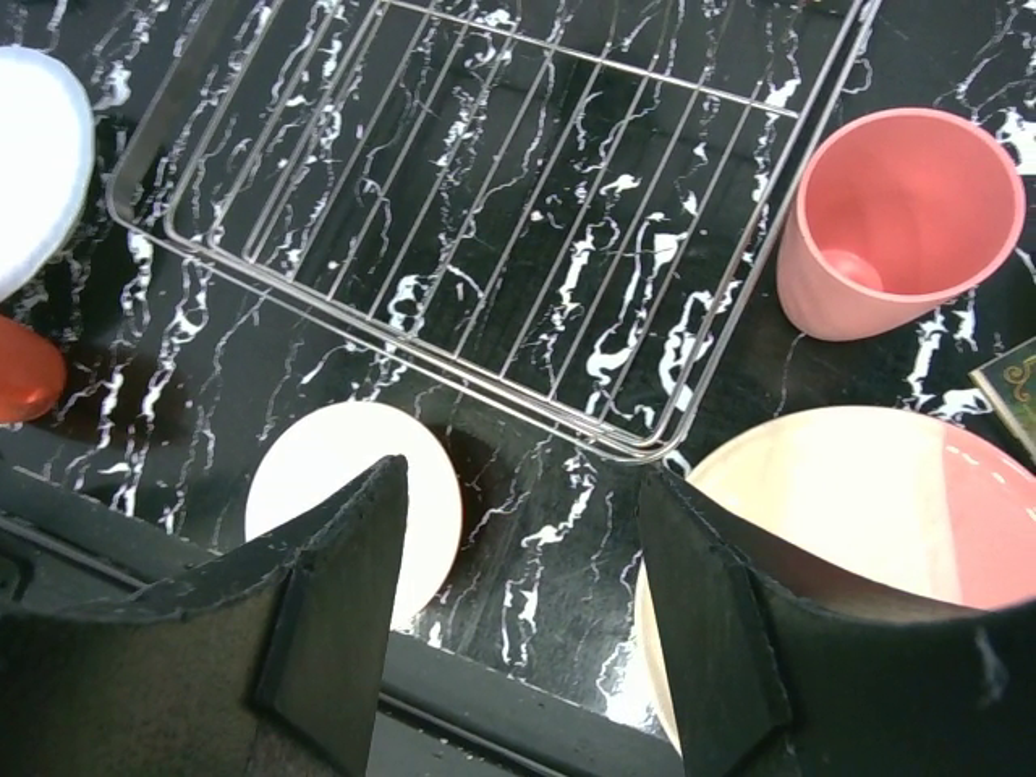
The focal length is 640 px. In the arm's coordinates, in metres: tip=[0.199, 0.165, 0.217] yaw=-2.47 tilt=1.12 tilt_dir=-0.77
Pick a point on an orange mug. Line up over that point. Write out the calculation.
Orange mug: pixel (34, 373)
Where the gripper would land: (616, 514)
Offset right in the picture ≈ -0.377 m
Offset up in the picture ≈ 0.095 m
Picture right, in the arm's axes = (cos(yaw), sin(yaw)) = (cos(-2.47), sin(-2.47)) = (-0.783, -0.622)
Picture up, in the arm's axes = (-sin(yaw), cos(yaw)) = (0.622, -0.783)
Move = offset right × picture right + offset up × picture up = -0.377 × (-0.783, -0.622) + 0.095 × (0.622, -0.783) = (0.354, 0.160) m
New position = tip + move = (0.199, 0.165) + (0.354, 0.160) = (0.553, 0.325) m
Distance to move = √(0.354² + 0.160²) = 0.388 m
Lined up to begin with (within 0.02 m)? 0.388 ≥ 0.02, so no
